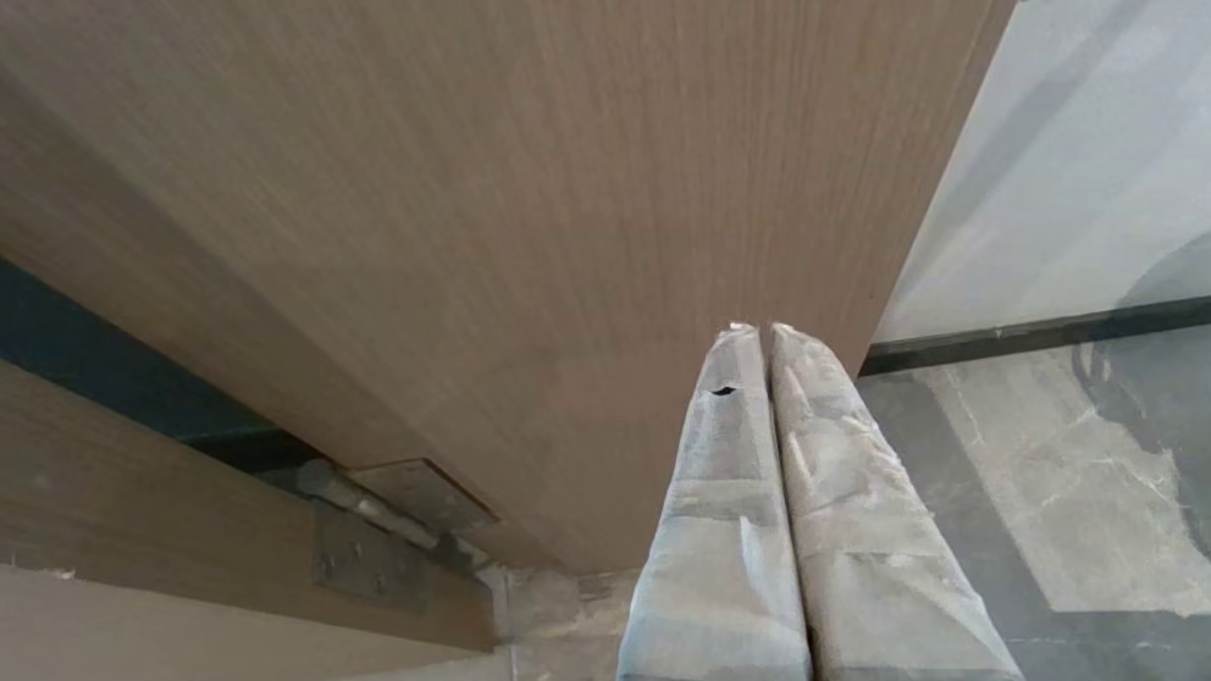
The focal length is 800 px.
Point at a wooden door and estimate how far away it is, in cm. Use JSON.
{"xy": [460, 187], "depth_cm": 18.0}
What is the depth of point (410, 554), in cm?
50.4
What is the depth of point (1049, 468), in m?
0.727
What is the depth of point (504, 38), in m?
0.141
